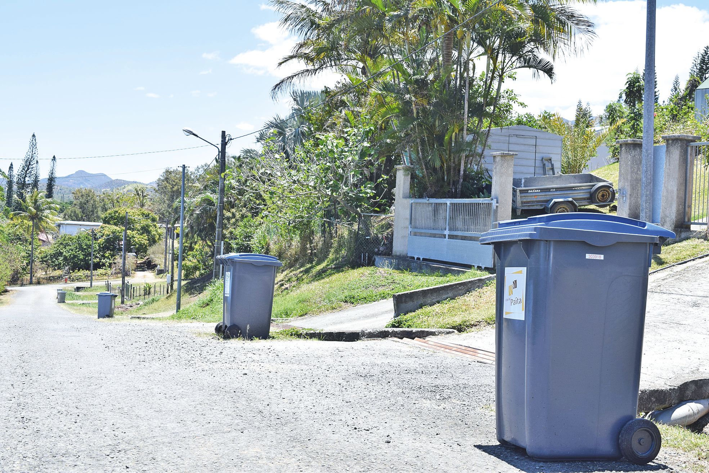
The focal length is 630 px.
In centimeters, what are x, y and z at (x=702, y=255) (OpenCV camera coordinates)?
(677, 38, 1217)

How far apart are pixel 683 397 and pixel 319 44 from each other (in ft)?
72.0

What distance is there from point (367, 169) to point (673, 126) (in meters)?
10.9

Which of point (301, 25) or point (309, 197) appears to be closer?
point (309, 197)

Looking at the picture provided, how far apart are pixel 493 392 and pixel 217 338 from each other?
236 inches

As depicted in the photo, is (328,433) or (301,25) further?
(301,25)

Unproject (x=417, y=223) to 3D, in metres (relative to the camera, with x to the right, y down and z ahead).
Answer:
(1.81, -0.38, 18.02)

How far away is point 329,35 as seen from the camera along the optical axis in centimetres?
2395

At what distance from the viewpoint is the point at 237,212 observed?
1561 inches

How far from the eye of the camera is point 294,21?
1048 inches

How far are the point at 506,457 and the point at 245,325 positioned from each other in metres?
7.05

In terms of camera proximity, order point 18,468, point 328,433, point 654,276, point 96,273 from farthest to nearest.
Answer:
point 96,273, point 654,276, point 328,433, point 18,468

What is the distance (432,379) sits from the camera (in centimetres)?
668

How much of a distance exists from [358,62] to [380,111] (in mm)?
7579

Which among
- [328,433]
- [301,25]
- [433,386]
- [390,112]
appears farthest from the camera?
[301,25]

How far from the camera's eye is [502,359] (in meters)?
4.41

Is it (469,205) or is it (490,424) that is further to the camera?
(469,205)

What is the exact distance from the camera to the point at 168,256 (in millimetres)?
71688

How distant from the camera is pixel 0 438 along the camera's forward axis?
418cm

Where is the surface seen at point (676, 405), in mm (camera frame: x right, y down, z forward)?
(3008, 1576, 5840)

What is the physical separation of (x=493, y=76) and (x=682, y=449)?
15622 mm

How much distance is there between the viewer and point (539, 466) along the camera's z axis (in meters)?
4.04

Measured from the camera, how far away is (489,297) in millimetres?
11695
